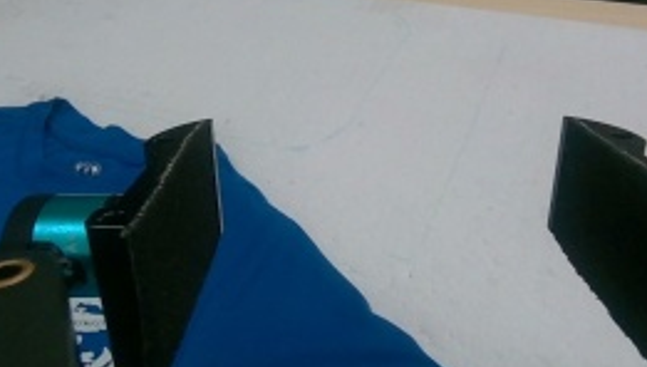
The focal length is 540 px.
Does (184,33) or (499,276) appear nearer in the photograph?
(499,276)

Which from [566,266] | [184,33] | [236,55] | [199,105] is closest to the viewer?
[566,266]

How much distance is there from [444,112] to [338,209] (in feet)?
0.325

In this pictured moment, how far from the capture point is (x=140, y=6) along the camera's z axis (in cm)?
49.6

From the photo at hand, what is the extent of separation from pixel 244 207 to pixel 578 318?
15.9 cm

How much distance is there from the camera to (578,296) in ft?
0.746

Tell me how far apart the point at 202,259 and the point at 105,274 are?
0.083 feet

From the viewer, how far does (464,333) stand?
0.221 metres

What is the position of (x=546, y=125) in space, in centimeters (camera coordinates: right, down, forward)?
(12.9, -3.4, 30.8)

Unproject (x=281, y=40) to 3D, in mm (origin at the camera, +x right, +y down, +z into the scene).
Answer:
(-33, -111, 414)

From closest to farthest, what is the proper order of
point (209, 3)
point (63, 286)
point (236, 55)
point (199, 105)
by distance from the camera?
point (63, 286) < point (199, 105) < point (236, 55) < point (209, 3)

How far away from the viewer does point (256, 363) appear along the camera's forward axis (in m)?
0.218

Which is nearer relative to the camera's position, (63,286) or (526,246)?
(63,286)

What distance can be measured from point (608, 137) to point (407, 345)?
0.145 m

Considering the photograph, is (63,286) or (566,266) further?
(566,266)

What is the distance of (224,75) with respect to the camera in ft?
1.272

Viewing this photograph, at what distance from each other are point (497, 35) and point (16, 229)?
36.8cm

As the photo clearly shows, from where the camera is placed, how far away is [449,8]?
424mm

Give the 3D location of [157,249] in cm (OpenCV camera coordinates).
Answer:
(-2.4, 0.9, 7.9)

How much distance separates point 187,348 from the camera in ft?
0.739

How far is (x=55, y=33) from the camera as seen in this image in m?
0.475

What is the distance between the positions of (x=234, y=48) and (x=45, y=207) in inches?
13.92

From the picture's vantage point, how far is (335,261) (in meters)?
0.256
